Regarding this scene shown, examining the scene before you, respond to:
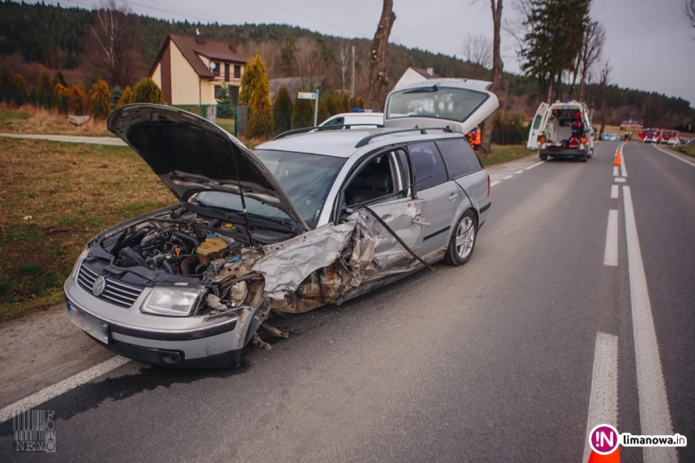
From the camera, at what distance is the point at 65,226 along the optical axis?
6367mm

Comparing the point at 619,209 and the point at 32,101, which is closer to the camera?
the point at 619,209

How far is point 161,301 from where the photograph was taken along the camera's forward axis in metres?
2.96

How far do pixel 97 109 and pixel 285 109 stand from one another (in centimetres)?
838

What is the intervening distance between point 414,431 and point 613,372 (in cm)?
174

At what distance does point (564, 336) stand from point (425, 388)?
1.59m

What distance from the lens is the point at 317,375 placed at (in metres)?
3.27

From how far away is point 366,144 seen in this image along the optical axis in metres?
4.56

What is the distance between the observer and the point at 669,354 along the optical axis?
371 centimetres

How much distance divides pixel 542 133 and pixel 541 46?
1756cm

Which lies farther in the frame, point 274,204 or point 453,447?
point 274,204

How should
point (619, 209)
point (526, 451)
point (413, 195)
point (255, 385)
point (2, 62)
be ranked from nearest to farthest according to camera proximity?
point (526, 451), point (255, 385), point (413, 195), point (619, 209), point (2, 62)

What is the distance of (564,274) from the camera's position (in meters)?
5.59

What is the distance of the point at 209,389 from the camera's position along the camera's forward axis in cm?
309

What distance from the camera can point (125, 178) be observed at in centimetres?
956

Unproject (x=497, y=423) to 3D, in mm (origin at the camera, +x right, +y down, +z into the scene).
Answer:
(920, 1183, 2795)

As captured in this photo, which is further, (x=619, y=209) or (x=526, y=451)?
(x=619, y=209)

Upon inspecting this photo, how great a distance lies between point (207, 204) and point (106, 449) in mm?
2366

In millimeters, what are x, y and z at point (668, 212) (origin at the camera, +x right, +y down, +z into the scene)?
(6839, -413, 9688)

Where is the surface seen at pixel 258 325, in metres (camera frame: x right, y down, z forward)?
(-0.63, 0.66, 3.18)

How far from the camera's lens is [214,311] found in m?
3.00

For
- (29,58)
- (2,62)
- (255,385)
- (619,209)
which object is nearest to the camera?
(255,385)

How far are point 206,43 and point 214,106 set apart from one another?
4079 cm
